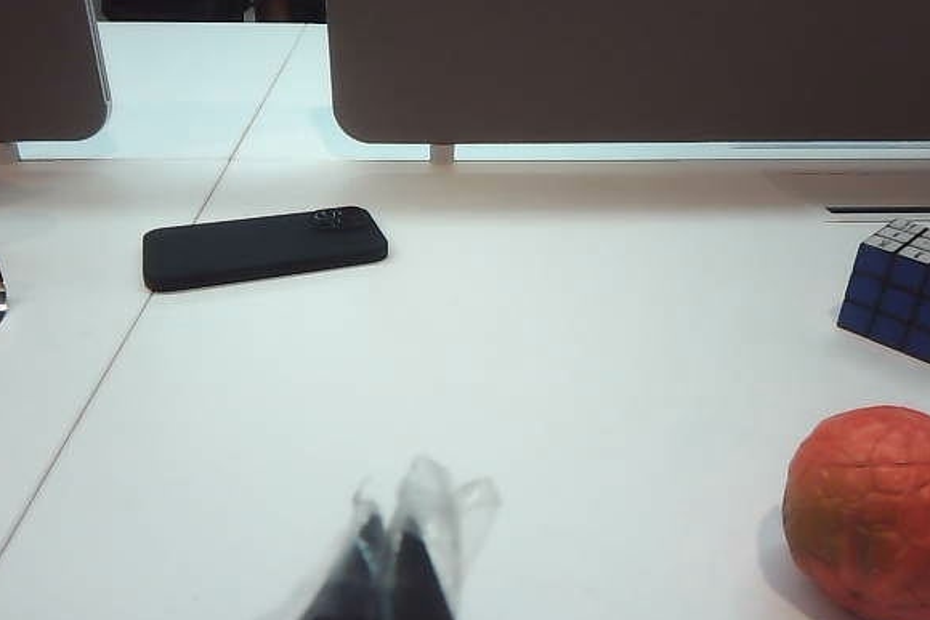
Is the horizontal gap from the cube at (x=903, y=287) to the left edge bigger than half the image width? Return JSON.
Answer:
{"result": "yes"}
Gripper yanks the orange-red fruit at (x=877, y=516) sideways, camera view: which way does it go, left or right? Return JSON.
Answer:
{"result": "left"}
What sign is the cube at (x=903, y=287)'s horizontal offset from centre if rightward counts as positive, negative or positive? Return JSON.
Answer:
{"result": "positive"}
